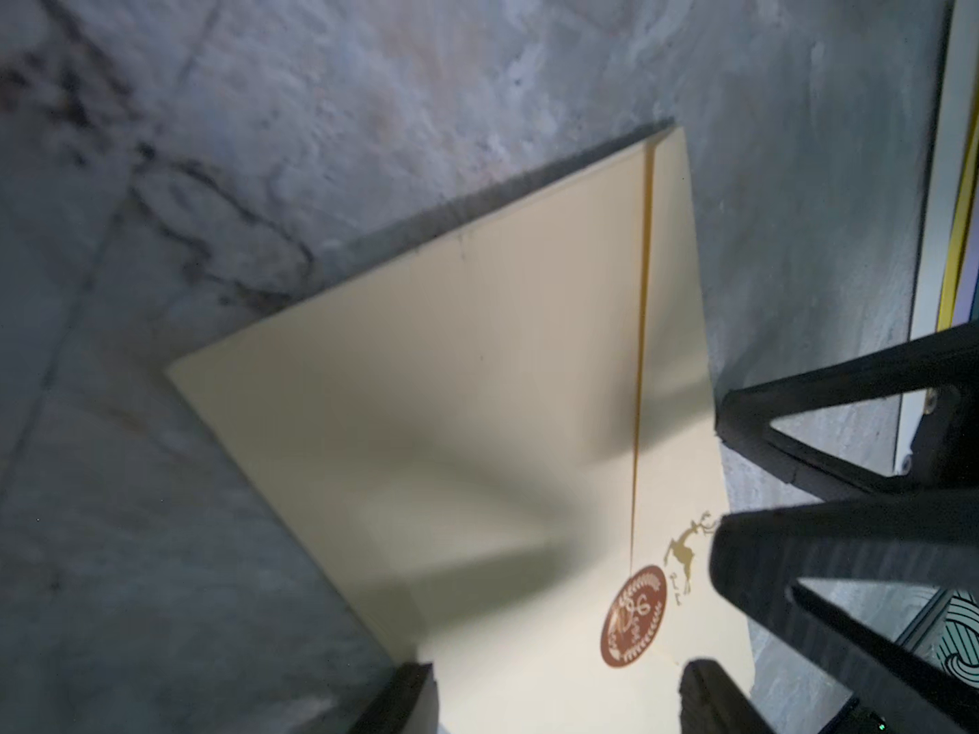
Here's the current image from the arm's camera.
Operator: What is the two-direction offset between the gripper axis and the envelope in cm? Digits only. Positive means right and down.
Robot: -1.9, -4.6
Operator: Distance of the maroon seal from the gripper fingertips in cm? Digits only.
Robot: 5.4
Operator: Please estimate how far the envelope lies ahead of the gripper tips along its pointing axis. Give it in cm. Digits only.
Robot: 1.9
